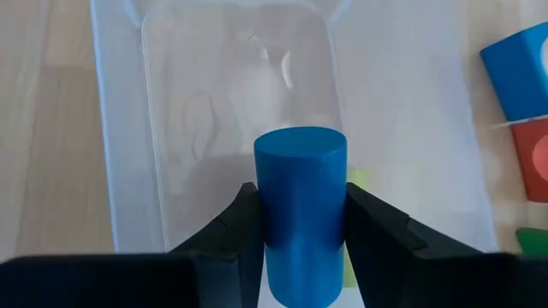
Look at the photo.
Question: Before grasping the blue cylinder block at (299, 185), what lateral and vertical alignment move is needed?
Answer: 0.4 cm left; 1.8 cm up

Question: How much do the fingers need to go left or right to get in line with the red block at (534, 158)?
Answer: 17.7 cm right

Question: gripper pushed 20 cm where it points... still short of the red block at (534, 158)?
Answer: no

